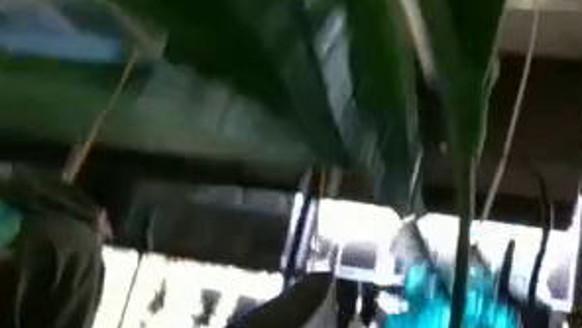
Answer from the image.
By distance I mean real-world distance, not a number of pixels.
1. What's the length of the vector from pixel (83, 136) to pixel (122, 297)?
approx. 1.00 m
2. What's the length of the vector from pixel (496, 209) to pixel (529, 218)?
approx. 0.19 m
3. What's the length of the vector from pixel (154, 315) to pixel (14, 134)?
approx. 1.47 m
4. Is pixel (496, 209) nearer to the point the photo was taken from than pixel (122, 297)?
yes
5. Which is closer: pixel (529, 218), pixel (83, 136)?
pixel (529, 218)
6. For this image, determine the depth of pixel (158, 199).
approx. 3.97 m
